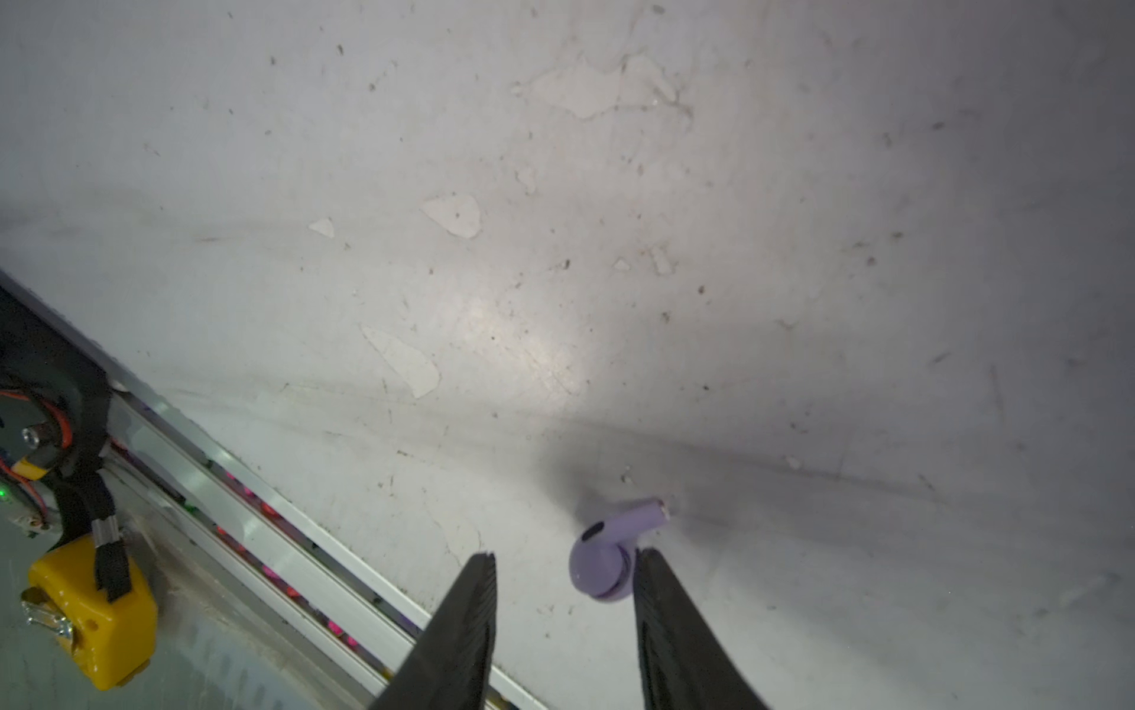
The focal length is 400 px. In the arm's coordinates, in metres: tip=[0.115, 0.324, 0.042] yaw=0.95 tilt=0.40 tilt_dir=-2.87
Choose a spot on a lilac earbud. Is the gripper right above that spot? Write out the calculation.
Lilac earbud: pixel (605, 562)
Going straight down, the gripper lands at: (583, 505)
Offset right in the picture ~ 0.009 m
Offset up in the picture ~ -0.009 m
Picture right, in the arm's axes = (cos(yaw), sin(yaw)) = (cos(0.95), sin(0.95)) = (0.582, 0.813)
Picture up, in the arm's axes = (-sin(yaw), cos(yaw)) = (-0.813, 0.582)
Move = offset right * picture right + offset up * picture up = 0.009 * (0.582, 0.813) + (-0.009) * (-0.813, 0.582) = (0.013, 0.002) m
New position = tip + move = (0.115, 0.324) + (0.013, 0.002) = (0.128, 0.326) m
Length of the move = sqrt(0.013**2 + 0.002**2) = 0.013 m
Lined up (within 0.02 m)? 0.013 < 0.02, so yes
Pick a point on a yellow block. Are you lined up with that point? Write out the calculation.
Yellow block: pixel (92, 620)
Going straight down, the gripper lands at: (583, 505)
Offset right in the picture ~ -0.204 m
Offset up in the picture ~ -0.071 m
Picture right, in the arm's axes = (cos(yaw), sin(yaw)) = (cos(0.95), sin(0.95)) = (0.582, 0.813)
Picture up, in the arm's axes = (-sin(yaw), cos(yaw)) = (-0.813, 0.582)
Move = offset right * picture right + offset up * picture up = -0.204 * (0.582, 0.813) + (-0.071) * (-0.813, 0.582) = (-0.061, -0.207) m
New position = tip + move = (0.115, 0.324) + (-0.061, -0.207) = (0.054, 0.117) m
Length of the move = sqrt((-0.061)**2 + (-0.207)**2) = 0.216 m
Lined up (within 0.02 m)? 0.216 >= 0.02, so no
